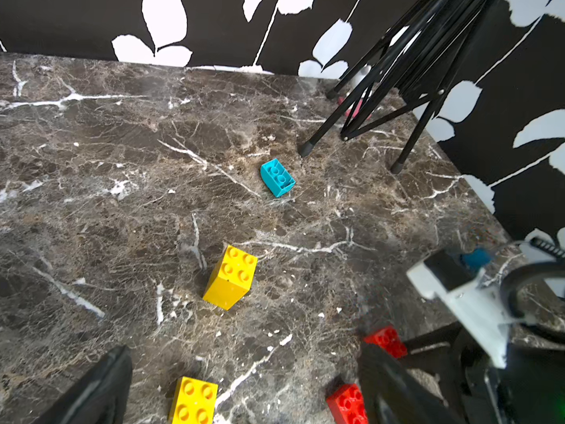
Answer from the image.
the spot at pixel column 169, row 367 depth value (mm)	249
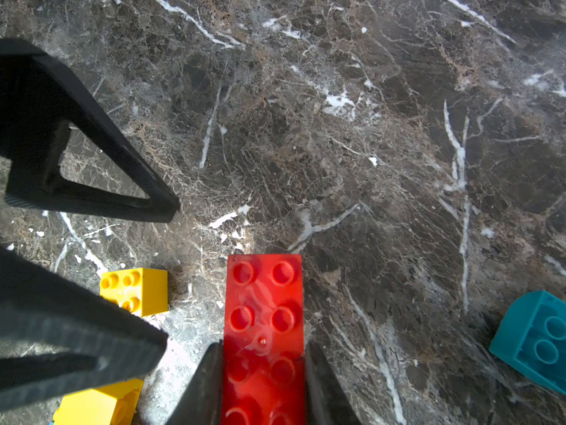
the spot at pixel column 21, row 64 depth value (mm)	83
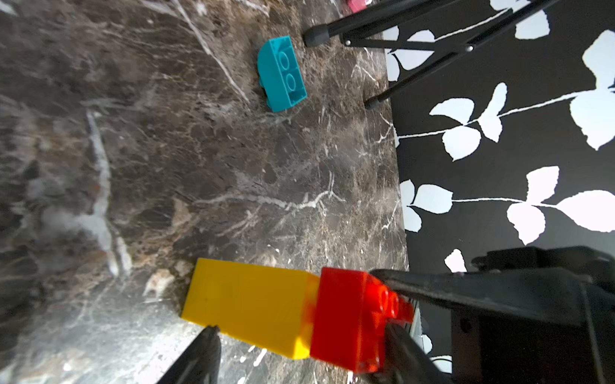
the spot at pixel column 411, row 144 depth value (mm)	700
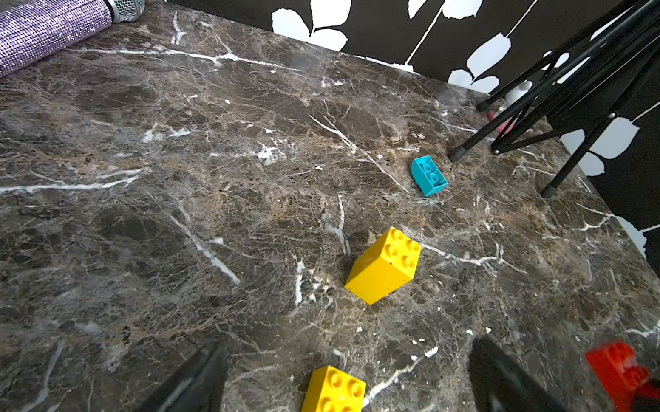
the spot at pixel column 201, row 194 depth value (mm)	282
